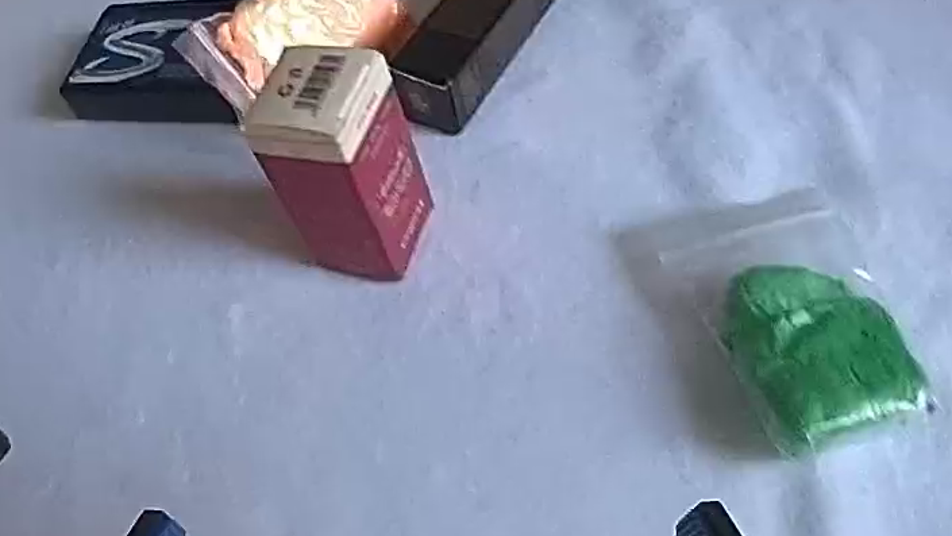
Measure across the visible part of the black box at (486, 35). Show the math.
True span ≈ 3.1 cm
Opposite edges: (439, 0), (515, 57)
Span in the image = √((515 − 439)² + (57 − 0)²) = 95 px
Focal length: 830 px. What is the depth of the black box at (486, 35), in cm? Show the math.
Distance from the camera = focal length × true span / span in the image = 830 × 3.1 / 95 = 27.1 cm
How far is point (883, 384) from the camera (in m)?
0.18
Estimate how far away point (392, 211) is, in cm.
22.3
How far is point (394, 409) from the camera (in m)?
0.23
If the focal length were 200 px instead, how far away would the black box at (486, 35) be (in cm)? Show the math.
Distance from the camera = focal length × true span / span in the image = 200 × 3.1 / 95 = 6.5 cm
